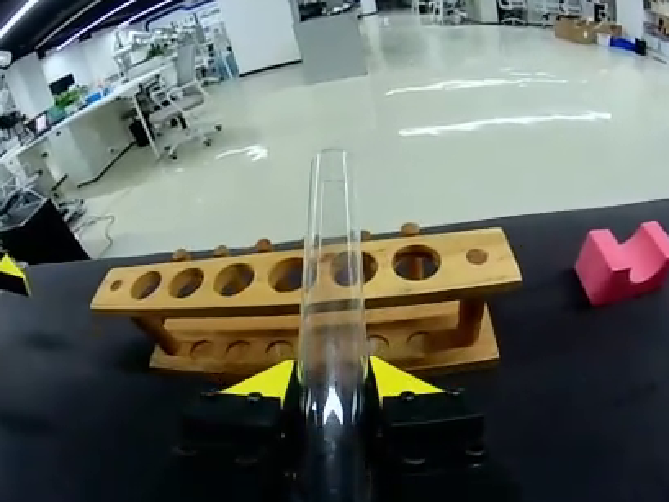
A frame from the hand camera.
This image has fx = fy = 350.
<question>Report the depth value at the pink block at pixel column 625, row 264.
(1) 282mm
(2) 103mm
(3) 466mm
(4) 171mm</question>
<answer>4</answer>
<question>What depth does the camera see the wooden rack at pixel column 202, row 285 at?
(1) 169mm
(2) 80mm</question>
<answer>1</answer>
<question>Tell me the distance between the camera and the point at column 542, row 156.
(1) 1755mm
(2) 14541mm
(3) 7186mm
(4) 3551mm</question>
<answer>1</answer>
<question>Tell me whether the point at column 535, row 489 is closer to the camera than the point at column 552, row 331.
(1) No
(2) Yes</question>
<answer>2</answer>
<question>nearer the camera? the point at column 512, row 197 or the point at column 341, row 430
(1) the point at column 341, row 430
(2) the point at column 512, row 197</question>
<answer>1</answer>
